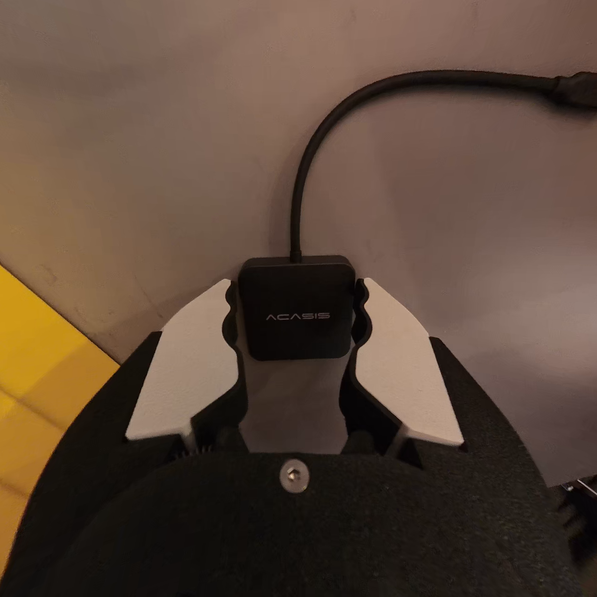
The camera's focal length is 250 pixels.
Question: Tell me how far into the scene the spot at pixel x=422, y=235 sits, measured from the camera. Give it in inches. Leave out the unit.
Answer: 5.3

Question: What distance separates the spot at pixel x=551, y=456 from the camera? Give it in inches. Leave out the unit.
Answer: 8.7

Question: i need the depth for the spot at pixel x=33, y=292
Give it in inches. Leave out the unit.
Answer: 5.6

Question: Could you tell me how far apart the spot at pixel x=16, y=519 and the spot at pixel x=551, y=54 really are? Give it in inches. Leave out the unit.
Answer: 10.7

